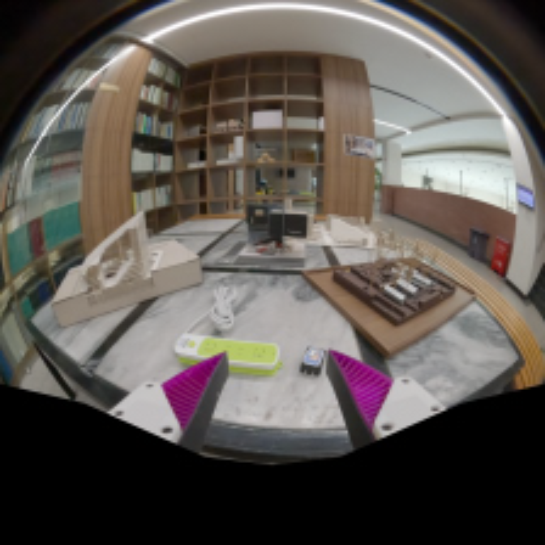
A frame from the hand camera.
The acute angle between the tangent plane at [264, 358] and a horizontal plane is 3 deg.
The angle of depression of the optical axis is 24 deg.
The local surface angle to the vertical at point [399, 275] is 86 deg.
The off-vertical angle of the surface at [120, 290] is 3 deg.
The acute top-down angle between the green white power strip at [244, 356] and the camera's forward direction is 86 deg.
